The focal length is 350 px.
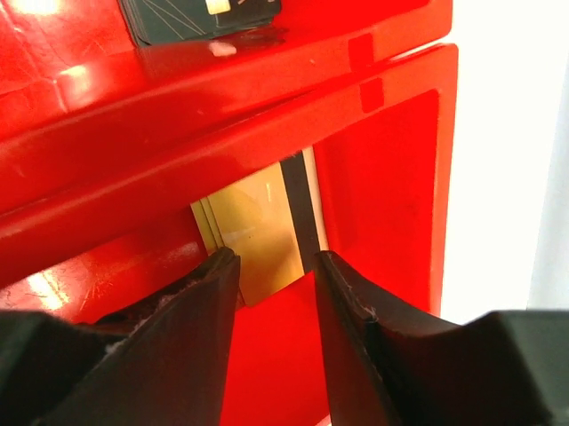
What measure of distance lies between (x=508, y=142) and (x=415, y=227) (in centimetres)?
22.9

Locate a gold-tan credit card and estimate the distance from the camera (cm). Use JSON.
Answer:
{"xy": [253, 226], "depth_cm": 16.3}

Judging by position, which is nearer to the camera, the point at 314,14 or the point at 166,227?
the point at 314,14

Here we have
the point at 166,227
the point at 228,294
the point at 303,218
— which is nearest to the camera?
the point at 228,294

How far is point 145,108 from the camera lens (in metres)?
0.060

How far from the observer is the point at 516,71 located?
0.262 meters

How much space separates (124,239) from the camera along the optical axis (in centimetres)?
14.0

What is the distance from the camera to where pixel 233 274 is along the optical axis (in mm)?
129

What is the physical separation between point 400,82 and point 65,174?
3.07 inches

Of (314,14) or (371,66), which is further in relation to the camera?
(314,14)

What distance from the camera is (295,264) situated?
0.597ft

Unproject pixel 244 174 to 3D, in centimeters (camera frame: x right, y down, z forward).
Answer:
(-0.8, -0.8, 7.4)

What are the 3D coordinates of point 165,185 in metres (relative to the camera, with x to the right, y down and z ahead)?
(-0.022, -0.005, 0.066)

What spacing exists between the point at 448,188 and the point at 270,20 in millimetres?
92

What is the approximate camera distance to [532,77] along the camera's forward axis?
0.916 feet

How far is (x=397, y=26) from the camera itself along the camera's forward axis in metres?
0.085

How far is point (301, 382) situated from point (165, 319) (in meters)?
0.094

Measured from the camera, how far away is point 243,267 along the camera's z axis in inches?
6.50
